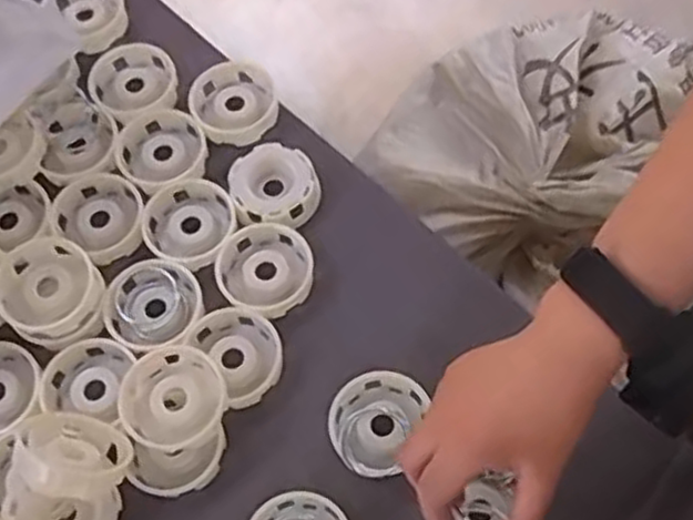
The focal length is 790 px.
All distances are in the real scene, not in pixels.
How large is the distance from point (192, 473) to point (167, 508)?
2.7 centimetres

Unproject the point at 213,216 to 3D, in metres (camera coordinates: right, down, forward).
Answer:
(-0.097, -0.030, 0.588)

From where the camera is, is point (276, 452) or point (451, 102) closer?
point (276, 452)

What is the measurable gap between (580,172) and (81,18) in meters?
0.454

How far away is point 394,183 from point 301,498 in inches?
12.88

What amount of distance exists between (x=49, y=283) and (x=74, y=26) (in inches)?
9.68

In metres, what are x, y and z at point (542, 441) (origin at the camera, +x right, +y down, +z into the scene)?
(0.098, 0.091, 0.386)

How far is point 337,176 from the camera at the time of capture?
619 mm

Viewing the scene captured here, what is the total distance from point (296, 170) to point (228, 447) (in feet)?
0.664

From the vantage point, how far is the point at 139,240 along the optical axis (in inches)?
22.84

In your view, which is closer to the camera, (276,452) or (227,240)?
(276,452)

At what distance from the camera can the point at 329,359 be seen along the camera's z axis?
1.751 feet

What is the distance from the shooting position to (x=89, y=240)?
0.582 meters

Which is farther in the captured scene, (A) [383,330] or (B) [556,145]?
(B) [556,145]

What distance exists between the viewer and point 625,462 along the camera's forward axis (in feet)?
1.604

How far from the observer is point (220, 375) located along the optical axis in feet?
1.661

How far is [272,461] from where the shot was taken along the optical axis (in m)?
0.503

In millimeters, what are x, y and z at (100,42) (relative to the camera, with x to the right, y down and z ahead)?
(-198, -173, 667)

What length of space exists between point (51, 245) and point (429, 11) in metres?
1.347

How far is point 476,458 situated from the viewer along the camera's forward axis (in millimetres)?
390

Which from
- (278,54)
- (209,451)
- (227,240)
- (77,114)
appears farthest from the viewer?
(278,54)

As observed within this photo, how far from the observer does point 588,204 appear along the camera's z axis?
2.221 ft

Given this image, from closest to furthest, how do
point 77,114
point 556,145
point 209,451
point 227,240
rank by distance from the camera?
point 209,451 → point 227,240 → point 77,114 → point 556,145
